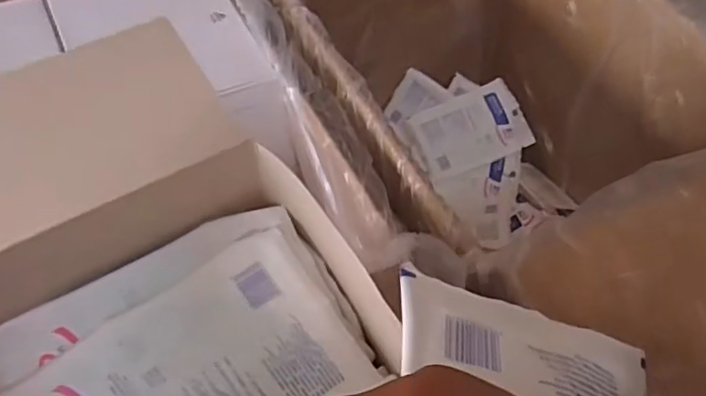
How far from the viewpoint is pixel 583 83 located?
37.25 inches

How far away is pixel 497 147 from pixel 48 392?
852 millimetres

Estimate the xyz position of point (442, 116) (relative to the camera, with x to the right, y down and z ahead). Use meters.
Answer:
(0.158, -0.140, 1.053)

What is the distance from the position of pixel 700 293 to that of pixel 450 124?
62.1 cm

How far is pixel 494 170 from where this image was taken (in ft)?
3.470

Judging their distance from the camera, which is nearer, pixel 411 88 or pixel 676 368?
pixel 676 368

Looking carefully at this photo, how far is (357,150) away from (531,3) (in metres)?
0.540

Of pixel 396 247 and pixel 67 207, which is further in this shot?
pixel 396 247

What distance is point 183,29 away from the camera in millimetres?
772

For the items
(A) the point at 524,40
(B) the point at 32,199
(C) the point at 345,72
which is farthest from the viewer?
(A) the point at 524,40

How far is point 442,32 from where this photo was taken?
1056 mm

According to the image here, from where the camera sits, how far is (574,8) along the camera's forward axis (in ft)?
2.974

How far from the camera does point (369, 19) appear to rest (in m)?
0.996

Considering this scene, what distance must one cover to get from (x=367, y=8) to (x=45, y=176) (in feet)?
2.463

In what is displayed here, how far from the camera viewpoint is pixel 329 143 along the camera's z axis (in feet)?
2.041

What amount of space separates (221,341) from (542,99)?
0.863 metres

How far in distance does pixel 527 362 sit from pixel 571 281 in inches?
11.39

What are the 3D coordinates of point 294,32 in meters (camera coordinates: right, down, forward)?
(-0.066, -0.194, 0.749)

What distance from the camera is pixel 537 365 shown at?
22.4 centimetres

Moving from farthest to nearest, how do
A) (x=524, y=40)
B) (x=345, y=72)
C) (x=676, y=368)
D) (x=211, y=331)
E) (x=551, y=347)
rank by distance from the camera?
(x=524, y=40) > (x=345, y=72) > (x=676, y=368) > (x=211, y=331) > (x=551, y=347)

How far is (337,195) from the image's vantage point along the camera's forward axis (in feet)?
2.082

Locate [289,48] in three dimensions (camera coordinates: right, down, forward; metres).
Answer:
(-0.068, -0.168, 0.715)

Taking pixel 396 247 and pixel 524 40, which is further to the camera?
pixel 524 40
